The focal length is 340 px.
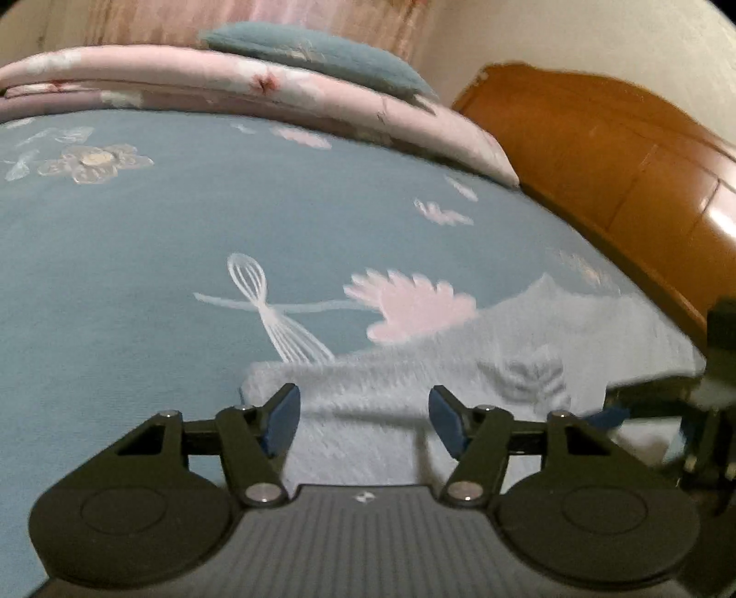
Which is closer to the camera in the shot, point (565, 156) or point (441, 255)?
point (441, 255)

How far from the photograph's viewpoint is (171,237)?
0.250 m

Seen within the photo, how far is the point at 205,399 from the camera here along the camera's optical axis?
0.152 m

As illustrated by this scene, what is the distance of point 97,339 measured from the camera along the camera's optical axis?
151 mm

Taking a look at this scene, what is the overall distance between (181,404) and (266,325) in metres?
0.079

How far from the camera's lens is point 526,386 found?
0.213 m

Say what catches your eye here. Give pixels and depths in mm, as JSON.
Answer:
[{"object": "garment", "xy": [460, 368], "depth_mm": 212}, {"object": "wooden headboard", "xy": [620, 175], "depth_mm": 820}, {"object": "blue pillow", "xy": [321, 55], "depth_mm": 755}, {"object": "folded pink quilt", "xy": [275, 87], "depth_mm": 710}]

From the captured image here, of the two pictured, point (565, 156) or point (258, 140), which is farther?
point (565, 156)

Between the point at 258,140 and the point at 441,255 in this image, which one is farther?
the point at 258,140

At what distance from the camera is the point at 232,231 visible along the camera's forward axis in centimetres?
28.8

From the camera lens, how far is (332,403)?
162mm

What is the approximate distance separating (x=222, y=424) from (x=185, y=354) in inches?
3.97

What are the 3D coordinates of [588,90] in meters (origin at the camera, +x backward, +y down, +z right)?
(-0.940, -0.890, 0.903)

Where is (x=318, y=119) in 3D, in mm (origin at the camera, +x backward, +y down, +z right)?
(-810, -512, -123)

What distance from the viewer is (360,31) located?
1.823 m

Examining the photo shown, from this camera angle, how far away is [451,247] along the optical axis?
43.0 cm

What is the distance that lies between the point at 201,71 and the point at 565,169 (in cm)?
120.4

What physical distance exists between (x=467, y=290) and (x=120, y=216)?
352 mm
